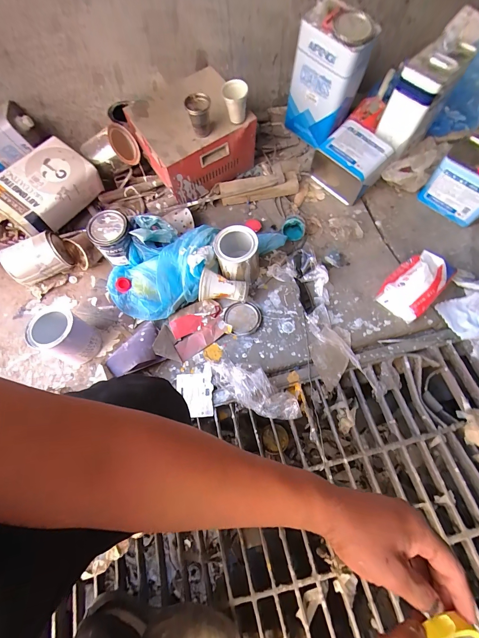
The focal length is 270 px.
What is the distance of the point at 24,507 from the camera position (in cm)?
19.1

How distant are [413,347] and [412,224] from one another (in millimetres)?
401

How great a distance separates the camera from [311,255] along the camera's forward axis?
2.406 feet

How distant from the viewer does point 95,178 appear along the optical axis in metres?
0.793

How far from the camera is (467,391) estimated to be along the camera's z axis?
63.0 centimetres

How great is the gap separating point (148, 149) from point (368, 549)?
3.082 ft

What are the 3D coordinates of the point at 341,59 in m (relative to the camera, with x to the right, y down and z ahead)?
(0.249, -0.636, 0.665)

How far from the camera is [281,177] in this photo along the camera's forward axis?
83.9 centimetres

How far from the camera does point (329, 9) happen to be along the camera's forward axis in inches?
25.19

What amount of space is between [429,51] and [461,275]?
0.557m

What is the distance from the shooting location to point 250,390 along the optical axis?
24.41 inches

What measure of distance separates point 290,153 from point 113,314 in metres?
0.773

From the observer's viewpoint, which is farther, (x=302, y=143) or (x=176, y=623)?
(x=302, y=143)

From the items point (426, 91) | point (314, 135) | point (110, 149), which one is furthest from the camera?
point (314, 135)

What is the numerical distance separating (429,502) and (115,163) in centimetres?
113.5

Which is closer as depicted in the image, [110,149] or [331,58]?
[331,58]

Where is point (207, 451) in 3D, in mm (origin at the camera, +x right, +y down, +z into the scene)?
(-30, 126, 257)

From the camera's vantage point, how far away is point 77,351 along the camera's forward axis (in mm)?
652

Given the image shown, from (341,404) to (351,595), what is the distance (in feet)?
1.102

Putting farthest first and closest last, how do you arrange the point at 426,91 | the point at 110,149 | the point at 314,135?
the point at 314,135, the point at 110,149, the point at 426,91

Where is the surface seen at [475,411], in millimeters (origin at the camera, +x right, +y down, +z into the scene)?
(516, 202, 594)

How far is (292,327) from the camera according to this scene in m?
0.705

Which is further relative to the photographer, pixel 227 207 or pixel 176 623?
pixel 227 207
